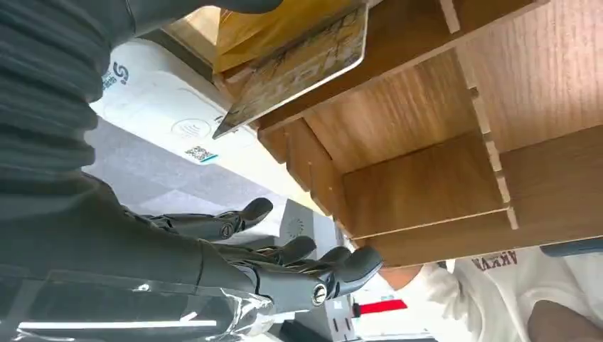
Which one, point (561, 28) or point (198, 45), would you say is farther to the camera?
point (198, 45)

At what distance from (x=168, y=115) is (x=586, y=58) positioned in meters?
0.26

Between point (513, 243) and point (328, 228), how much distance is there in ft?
4.94

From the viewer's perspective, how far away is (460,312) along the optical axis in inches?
27.18

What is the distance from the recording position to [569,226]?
17.3 cm

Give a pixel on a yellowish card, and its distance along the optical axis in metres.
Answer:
(299, 68), 0.105 metres

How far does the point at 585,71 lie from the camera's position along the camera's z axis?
16.4 centimetres

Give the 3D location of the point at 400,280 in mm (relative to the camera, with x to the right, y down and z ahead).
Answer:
(216, 234, 671)

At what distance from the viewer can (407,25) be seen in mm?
132

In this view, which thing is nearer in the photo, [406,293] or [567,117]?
[567,117]

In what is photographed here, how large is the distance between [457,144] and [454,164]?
14 mm

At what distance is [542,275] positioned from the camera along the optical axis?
614mm

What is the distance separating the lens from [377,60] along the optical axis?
134 mm

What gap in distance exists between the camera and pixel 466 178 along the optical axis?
19.0 centimetres

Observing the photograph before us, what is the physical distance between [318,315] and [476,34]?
4.706 ft

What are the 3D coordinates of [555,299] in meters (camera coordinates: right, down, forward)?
(0.493, 0.245, 0.591)

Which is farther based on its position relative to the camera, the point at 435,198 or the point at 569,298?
the point at 569,298

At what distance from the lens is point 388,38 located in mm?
136
